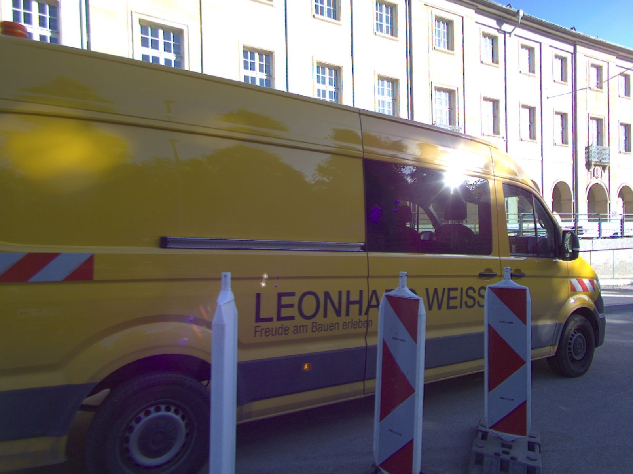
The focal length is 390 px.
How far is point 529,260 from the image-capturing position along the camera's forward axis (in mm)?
3921

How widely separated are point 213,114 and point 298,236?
3.09ft

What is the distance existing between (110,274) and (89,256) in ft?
0.46

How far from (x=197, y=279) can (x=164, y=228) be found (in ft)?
1.13

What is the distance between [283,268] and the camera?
263cm

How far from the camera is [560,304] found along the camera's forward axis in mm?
4246

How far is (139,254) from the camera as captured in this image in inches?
88.1

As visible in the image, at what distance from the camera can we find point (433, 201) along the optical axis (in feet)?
10.6

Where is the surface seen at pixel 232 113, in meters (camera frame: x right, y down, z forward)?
(-0.55, -0.78, 2.58)

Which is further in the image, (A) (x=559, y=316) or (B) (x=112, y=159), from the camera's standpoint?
(A) (x=559, y=316)

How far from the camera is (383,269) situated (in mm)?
3031

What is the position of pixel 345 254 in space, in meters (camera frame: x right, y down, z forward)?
(0.22, 0.12, 2.89)

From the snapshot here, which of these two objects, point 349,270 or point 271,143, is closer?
point 271,143

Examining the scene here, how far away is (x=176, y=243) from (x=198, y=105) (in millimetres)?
839

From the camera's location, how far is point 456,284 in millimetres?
3396

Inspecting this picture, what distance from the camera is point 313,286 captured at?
2738mm

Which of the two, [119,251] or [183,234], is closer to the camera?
[119,251]

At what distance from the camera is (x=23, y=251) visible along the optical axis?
1.95 metres

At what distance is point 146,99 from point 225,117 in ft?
1.52

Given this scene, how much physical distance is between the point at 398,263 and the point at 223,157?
60.7 inches

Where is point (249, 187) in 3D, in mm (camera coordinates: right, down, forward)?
(-440, -313, 2577)

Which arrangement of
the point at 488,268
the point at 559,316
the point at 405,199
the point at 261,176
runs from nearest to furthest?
the point at 261,176, the point at 405,199, the point at 488,268, the point at 559,316

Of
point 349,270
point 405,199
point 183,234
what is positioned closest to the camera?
point 183,234
